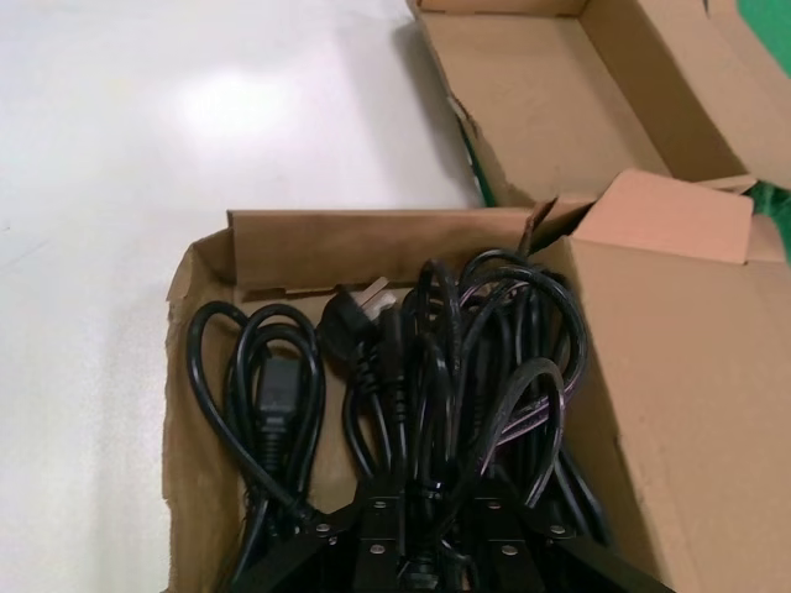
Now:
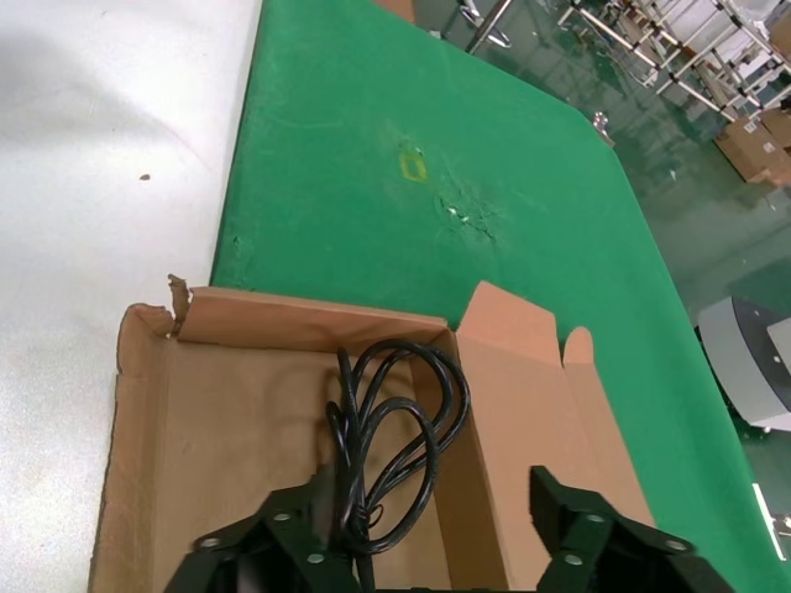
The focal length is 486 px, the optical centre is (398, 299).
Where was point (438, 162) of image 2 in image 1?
out of view
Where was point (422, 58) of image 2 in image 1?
out of view
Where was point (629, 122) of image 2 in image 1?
out of view
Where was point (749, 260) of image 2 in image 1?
out of view
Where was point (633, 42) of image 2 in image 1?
out of view
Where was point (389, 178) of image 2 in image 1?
out of view
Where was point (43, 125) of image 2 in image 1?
out of view
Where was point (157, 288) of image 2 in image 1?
out of view
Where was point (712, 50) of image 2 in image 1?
out of view
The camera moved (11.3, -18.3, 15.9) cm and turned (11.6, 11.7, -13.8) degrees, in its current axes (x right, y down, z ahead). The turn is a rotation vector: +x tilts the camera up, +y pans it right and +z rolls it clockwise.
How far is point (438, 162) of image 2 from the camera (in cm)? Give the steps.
Same point in image 1: out of view, so can't triangulate
Depth ≈ 53.9 cm
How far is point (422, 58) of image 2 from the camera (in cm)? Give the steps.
Same point in image 1: out of view, so can't triangulate
Depth ≈ 64.0 cm
